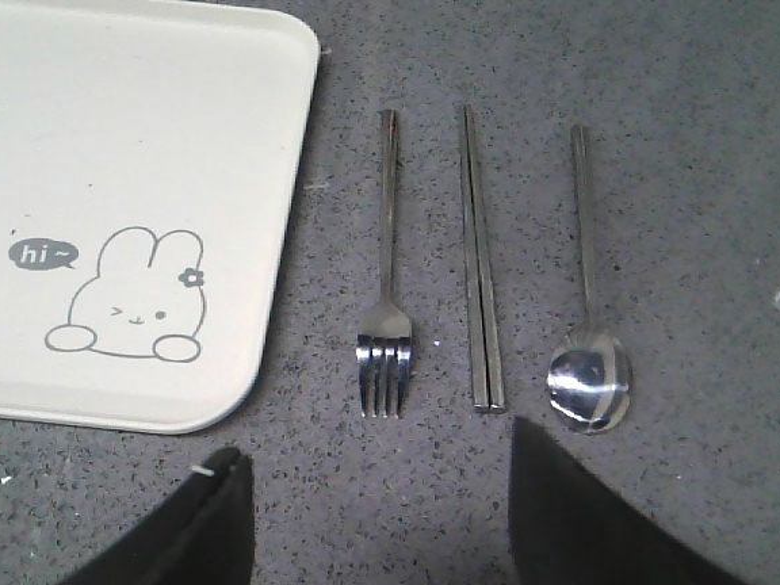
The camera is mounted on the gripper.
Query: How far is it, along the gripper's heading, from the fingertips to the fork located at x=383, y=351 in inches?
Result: 7.0 in.
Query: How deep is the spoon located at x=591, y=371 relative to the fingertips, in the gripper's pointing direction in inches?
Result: 6.9 in.
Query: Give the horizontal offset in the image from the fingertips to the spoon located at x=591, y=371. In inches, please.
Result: 3.7 in right.
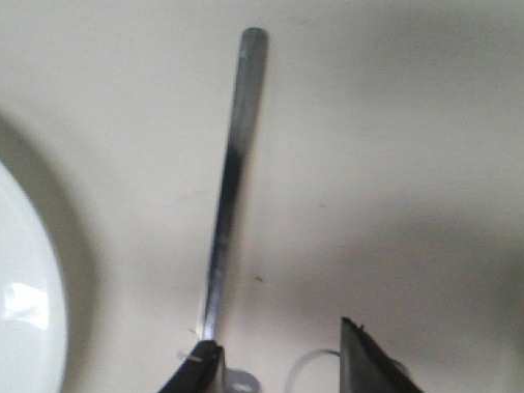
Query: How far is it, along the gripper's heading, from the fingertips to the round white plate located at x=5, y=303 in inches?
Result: 2.8 in.
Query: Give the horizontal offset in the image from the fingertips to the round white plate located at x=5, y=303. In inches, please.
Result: 4.1 in left.
